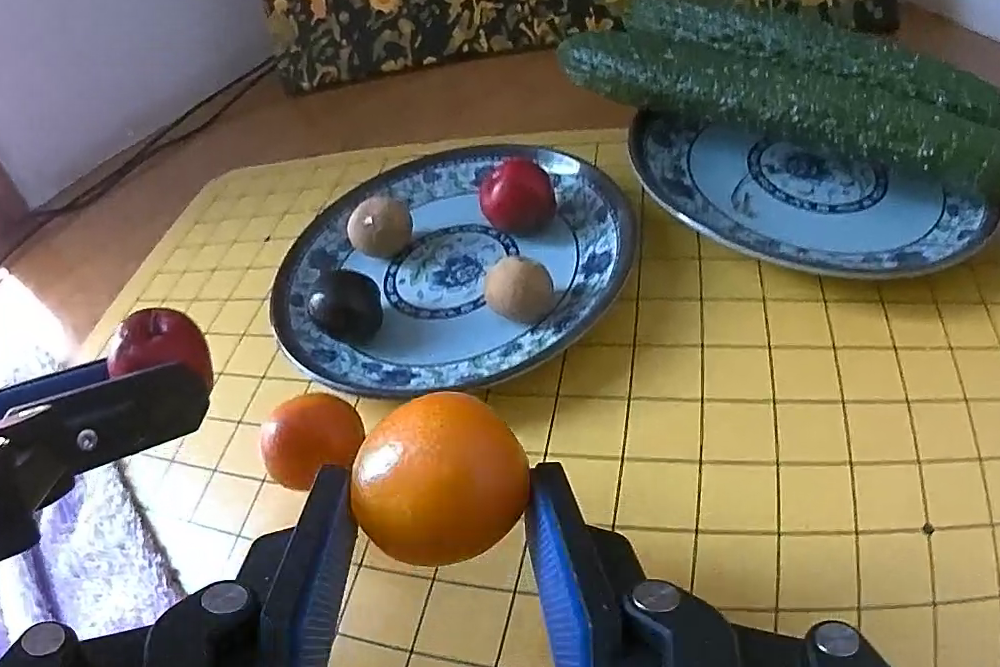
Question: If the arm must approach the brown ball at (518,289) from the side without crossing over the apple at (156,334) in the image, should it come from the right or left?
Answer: right

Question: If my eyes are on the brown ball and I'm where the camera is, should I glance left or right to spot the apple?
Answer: left

